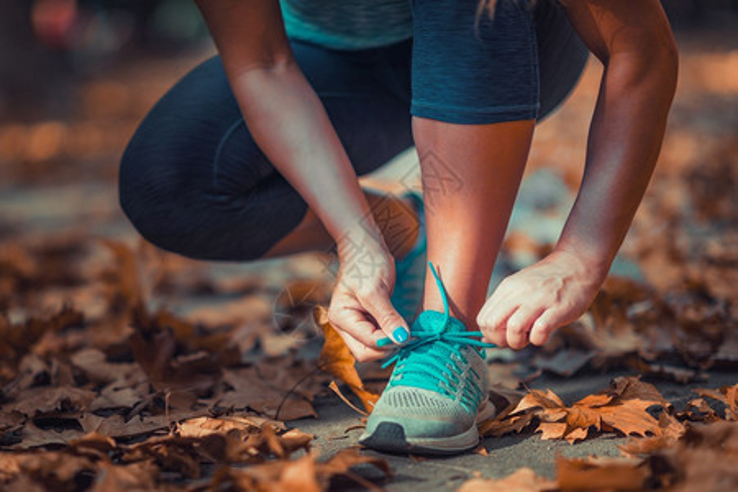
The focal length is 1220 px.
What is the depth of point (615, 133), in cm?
106.4
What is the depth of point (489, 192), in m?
1.069
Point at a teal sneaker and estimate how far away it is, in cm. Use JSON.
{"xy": [433, 389], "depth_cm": 103.7}
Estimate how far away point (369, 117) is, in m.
1.347
